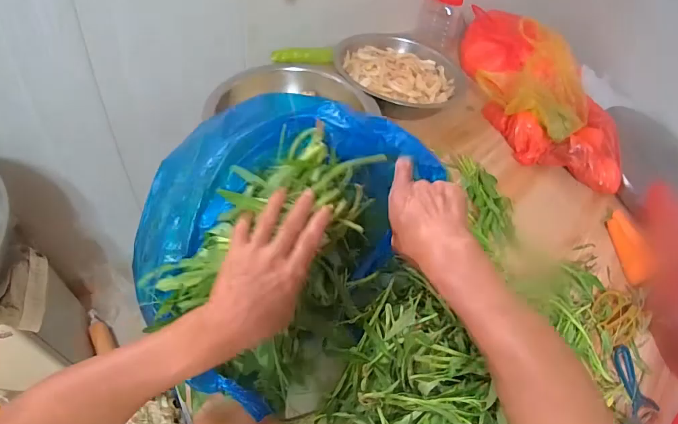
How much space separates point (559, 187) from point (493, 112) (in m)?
0.215

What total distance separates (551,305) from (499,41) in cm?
67.1

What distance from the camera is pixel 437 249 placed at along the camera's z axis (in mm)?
378

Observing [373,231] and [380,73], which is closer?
[373,231]

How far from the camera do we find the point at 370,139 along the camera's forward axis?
1.581ft

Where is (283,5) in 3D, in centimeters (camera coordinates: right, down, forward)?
(-11.8, -48.5, 88.5)

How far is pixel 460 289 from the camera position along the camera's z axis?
353 mm

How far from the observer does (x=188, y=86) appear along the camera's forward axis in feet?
3.005

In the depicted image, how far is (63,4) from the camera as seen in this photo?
0.601 meters

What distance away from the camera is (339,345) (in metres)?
0.479

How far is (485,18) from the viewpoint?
3.142 feet

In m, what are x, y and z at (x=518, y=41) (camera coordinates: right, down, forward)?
(0.453, -0.410, 0.892)

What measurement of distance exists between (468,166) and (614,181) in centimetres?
37.1

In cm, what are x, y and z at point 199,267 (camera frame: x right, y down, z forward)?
(-15.1, 6.1, 43.3)

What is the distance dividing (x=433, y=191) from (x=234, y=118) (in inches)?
10.84

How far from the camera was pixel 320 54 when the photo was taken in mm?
908

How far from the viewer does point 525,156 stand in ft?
2.539

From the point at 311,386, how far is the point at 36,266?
2.059 ft

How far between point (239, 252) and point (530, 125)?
628mm
